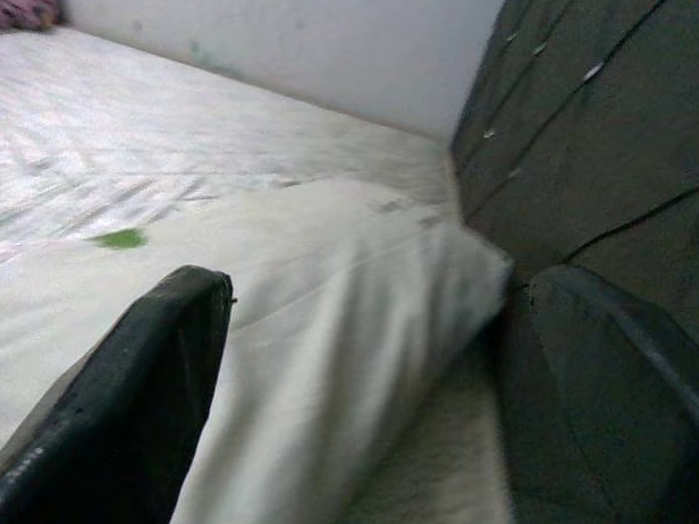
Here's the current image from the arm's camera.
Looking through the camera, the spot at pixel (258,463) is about 23.9 cm away.
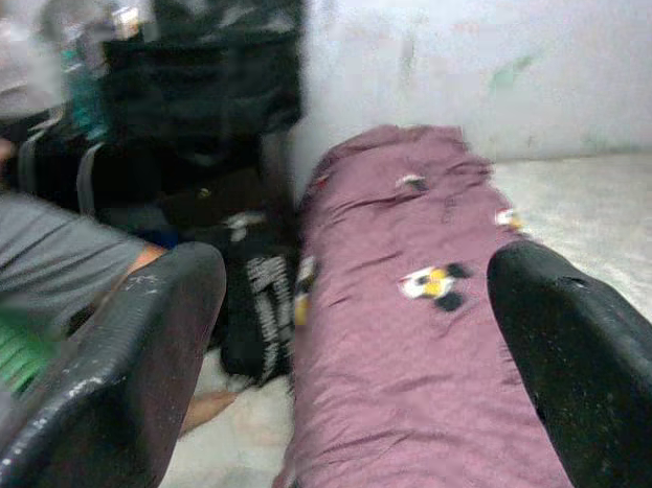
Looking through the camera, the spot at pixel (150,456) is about 6.7 cm away.
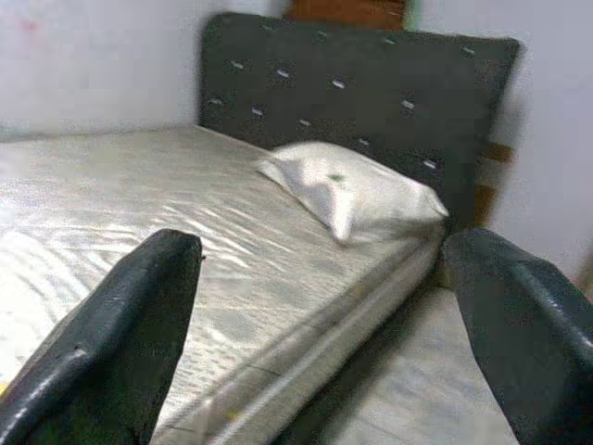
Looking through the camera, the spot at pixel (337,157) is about 110.7 cm away.
